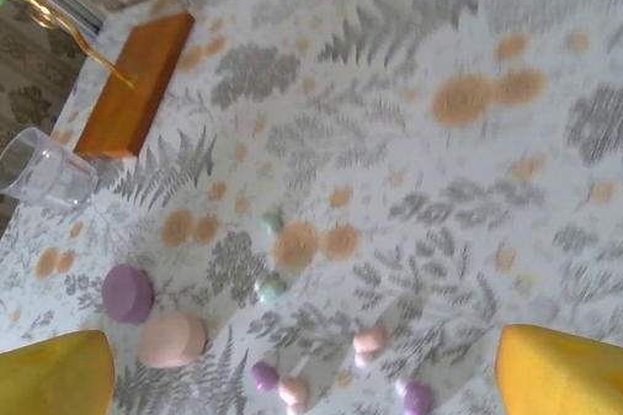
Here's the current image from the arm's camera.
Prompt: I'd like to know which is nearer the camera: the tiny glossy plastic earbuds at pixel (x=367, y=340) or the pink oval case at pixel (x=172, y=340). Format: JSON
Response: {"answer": "tiny glossy plastic earbuds"}

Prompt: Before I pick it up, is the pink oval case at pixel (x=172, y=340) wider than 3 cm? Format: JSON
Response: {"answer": true}

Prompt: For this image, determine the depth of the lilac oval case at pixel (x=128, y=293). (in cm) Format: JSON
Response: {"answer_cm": 43.8}

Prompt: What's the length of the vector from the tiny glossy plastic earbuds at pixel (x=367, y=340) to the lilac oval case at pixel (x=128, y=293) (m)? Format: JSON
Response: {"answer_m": 0.238}

